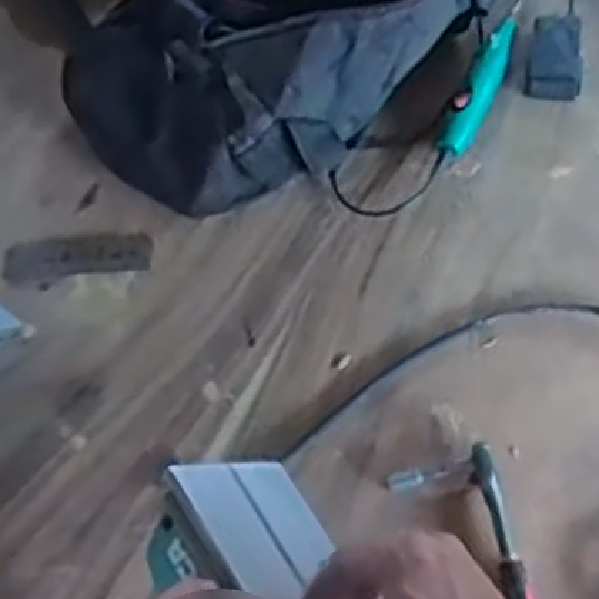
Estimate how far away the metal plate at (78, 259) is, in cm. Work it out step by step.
Edges: (1, 268), (154, 246)
Real size ≈ 12.1 cm
Size in the image = √((154 - 1)² + (268 - 246)²) = 155 px
Focal length ≈ 1000 px
Distance from the camera = focal length × real size / size in the image = 1000 × 12.1 / 155 = 78.1 cm
